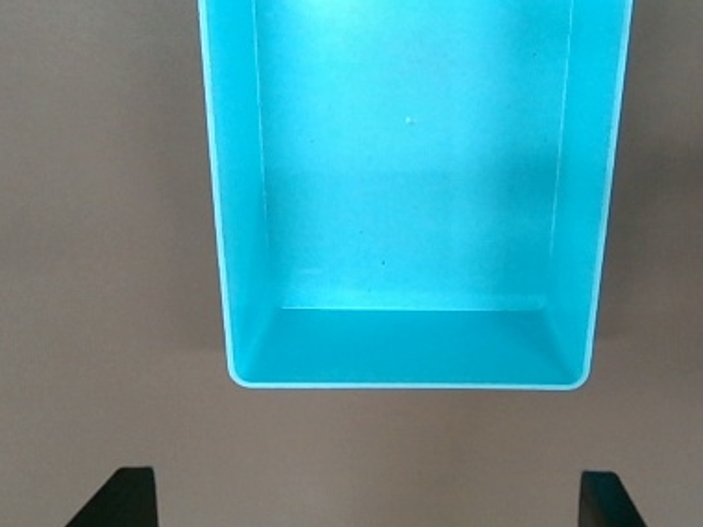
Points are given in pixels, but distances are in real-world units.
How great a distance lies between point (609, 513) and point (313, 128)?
42.8cm

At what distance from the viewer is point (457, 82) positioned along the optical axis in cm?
50.3

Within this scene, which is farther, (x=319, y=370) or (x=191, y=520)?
(x=191, y=520)

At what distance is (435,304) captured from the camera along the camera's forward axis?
0.57m

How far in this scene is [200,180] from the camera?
0.54m

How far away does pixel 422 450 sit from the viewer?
62.3 cm

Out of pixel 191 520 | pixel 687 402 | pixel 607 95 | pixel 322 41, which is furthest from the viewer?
pixel 191 520

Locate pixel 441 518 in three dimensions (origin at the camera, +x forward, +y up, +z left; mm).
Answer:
(650, -231, -82)

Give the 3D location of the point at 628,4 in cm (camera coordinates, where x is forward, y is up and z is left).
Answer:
(38.2, 14.4, -15.4)

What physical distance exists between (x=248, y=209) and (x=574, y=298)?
0.23 m

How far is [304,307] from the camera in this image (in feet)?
1.90

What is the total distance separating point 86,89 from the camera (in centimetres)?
52.4

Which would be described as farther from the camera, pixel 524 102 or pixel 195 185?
pixel 195 185

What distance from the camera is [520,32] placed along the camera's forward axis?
0.49 metres

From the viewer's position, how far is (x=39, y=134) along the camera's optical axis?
1.765 ft

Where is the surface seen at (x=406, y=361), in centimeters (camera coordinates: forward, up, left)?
(50.7, -6.9, -3.9)

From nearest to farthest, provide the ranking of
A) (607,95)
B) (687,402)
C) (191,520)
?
(607,95) → (687,402) → (191,520)

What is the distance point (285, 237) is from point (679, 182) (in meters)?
0.30

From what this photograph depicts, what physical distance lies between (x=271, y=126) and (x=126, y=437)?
0.30m

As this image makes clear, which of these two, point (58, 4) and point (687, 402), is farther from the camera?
point (687, 402)

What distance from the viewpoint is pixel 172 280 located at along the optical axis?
57.6 centimetres

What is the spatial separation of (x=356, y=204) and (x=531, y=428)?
248 millimetres

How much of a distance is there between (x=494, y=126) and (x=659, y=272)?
0.585 ft
